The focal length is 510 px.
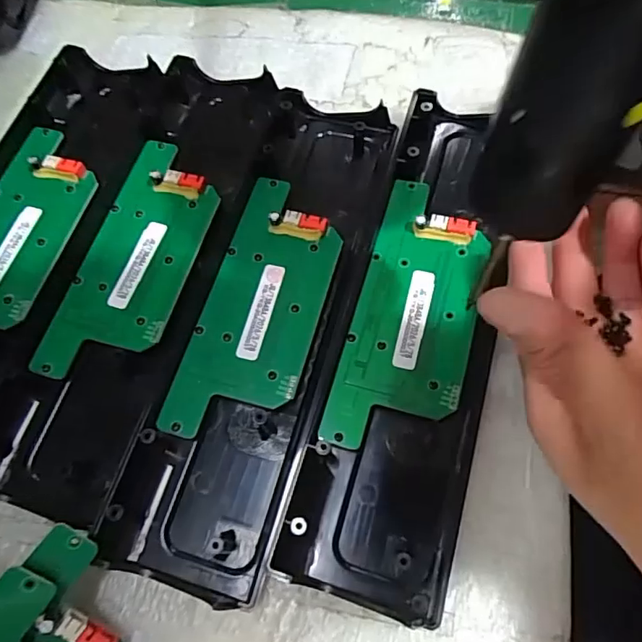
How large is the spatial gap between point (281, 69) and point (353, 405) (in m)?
0.217

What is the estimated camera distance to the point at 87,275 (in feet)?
0.832

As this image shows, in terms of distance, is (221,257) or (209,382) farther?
(221,257)

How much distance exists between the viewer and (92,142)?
0.976ft

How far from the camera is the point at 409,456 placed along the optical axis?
0.217 metres

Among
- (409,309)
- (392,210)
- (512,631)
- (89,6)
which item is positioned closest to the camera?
(512,631)

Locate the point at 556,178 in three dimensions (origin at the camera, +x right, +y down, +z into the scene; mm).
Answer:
(62, -38, 135)

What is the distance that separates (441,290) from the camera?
9.40 inches

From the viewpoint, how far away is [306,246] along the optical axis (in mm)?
254

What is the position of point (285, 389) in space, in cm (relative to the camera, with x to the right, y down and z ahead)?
(-1.6, 3.0, 22.5)

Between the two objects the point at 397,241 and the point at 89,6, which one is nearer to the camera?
the point at 397,241

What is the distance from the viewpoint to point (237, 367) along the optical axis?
0.755 ft

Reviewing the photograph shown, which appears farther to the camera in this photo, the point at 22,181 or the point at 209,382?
the point at 22,181

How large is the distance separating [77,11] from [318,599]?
1.283ft

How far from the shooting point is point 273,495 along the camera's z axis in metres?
0.216

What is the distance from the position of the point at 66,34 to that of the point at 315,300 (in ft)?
0.860

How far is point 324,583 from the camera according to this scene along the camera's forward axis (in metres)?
0.199

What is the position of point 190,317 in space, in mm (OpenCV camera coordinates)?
(-62, -2, 241)

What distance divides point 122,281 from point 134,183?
0.060m

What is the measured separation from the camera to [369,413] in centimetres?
22.1

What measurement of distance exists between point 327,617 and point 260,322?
4.94 inches

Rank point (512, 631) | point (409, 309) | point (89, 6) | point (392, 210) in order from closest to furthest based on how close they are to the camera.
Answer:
point (512, 631)
point (409, 309)
point (392, 210)
point (89, 6)

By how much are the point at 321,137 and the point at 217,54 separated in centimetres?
9.8
